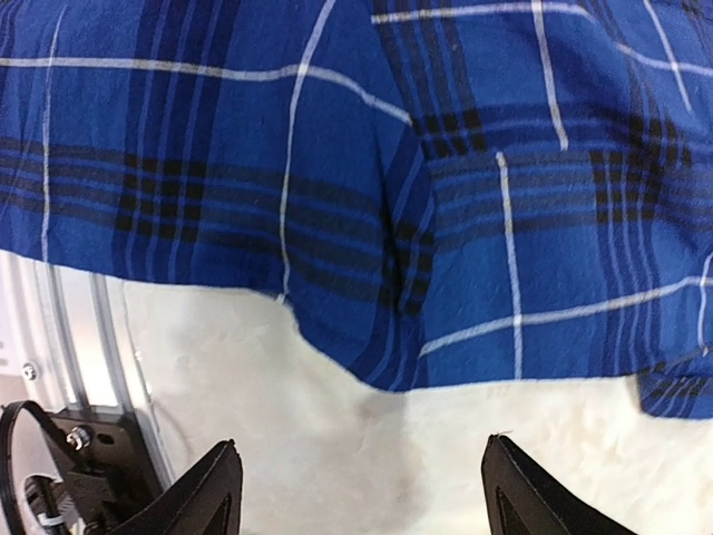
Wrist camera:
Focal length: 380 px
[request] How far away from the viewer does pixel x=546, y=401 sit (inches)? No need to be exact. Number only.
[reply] 7
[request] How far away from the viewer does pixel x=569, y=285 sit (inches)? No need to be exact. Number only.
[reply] 6
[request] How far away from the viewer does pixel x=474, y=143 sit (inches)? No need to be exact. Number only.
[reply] 5
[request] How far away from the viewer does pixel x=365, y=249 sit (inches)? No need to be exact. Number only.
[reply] 5
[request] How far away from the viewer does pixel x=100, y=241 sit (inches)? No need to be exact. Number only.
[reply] 5
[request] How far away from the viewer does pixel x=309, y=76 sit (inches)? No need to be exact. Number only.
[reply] 5
